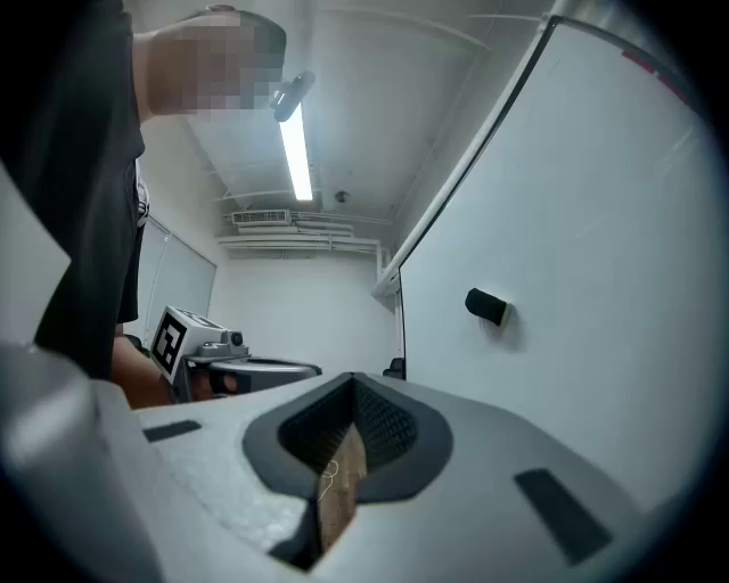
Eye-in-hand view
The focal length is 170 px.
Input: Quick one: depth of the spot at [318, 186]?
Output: It's about 219.6 centimeters away.
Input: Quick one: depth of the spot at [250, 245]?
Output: It's about 250.1 centimeters away.
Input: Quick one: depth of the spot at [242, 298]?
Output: It's about 260.4 centimeters away.
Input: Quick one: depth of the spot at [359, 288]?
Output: It's about 288.1 centimeters away.
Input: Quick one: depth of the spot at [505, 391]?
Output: It's about 27.9 centimeters away.
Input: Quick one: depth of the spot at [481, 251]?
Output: It's about 38.9 centimeters away.
